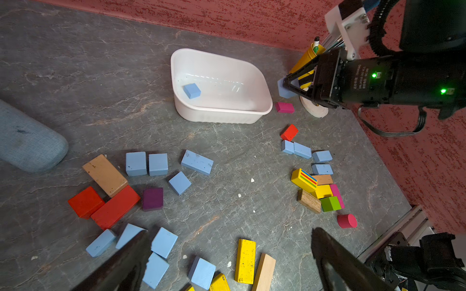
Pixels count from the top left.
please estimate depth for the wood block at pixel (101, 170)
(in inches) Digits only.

9.8

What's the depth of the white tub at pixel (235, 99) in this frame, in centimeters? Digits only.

46.3

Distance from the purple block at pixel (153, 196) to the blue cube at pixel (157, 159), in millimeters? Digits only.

60

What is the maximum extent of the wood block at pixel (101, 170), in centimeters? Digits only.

6.2

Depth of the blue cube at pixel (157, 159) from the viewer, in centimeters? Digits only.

28.8

